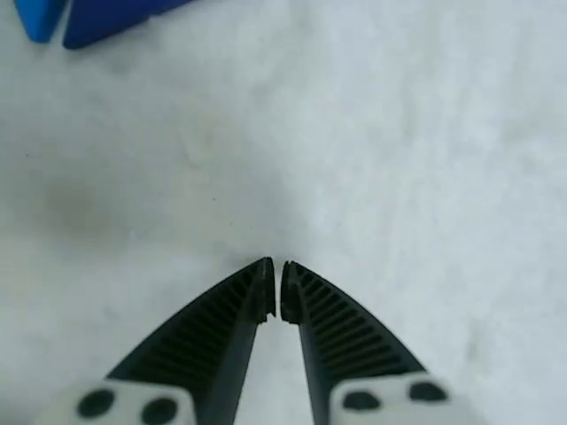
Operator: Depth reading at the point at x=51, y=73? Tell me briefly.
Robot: Around 0.107 m.
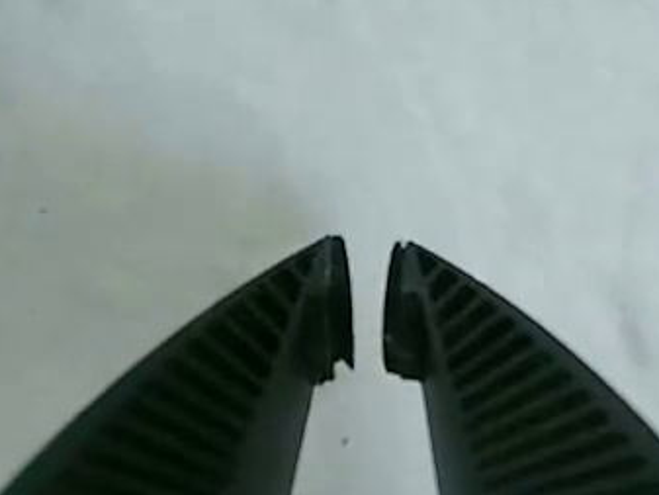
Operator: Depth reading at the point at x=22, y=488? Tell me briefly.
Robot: Around 0.089 m.
